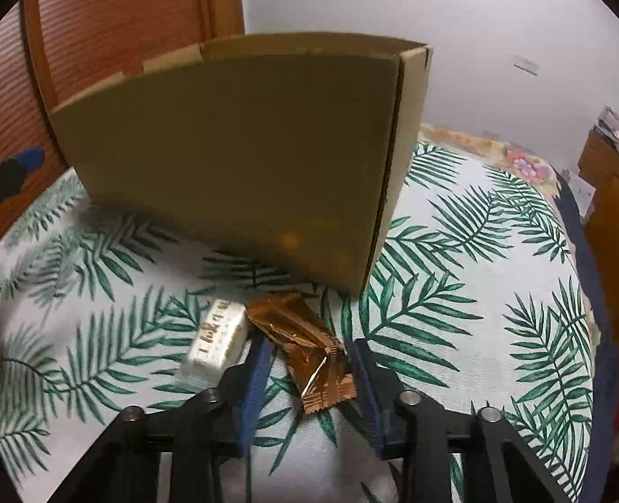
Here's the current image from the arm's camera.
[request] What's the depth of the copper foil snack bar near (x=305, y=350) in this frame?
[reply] 11.4 cm
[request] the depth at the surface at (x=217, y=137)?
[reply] 10.8 cm
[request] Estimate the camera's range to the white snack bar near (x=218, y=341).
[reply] 12.2 cm
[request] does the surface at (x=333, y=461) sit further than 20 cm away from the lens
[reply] No
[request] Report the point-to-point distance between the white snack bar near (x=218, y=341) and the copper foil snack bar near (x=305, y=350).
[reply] 4.3 cm
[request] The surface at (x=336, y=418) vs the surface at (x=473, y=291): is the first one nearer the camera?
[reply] Yes
